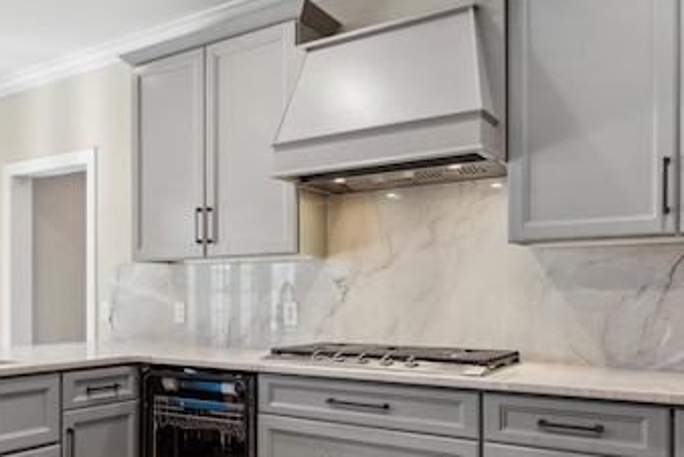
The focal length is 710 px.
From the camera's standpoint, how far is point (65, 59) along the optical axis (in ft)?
14.3

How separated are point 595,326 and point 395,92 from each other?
3.77ft

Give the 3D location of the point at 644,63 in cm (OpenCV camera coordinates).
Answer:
(93, -51, 249)

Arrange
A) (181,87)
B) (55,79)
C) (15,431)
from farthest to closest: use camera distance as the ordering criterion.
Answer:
(55,79) → (181,87) → (15,431)

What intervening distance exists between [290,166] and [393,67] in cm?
54

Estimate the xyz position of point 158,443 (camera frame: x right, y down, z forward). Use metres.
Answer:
(-0.80, 0.95, 2.99)

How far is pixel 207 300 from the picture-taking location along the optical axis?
3713mm

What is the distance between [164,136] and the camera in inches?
137

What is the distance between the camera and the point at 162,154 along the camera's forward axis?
3.48m

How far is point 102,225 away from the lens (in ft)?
13.6

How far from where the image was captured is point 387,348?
2874mm

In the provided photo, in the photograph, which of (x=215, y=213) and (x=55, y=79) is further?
(x=55, y=79)

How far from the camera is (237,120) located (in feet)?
10.8

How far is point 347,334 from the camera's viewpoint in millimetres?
3301

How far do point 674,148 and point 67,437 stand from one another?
2381 mm

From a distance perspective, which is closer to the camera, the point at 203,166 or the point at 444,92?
the point at 444,92

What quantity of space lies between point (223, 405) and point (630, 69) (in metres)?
1.86

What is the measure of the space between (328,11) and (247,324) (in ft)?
5.13

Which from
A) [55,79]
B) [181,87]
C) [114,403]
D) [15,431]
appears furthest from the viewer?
[55,79]

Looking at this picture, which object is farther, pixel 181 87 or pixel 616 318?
pixel 181 87

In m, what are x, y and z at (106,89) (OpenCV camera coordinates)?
(-1.43, -0.84, 4.23)

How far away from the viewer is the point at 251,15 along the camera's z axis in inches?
127

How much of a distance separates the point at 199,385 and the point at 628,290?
5.47 ft
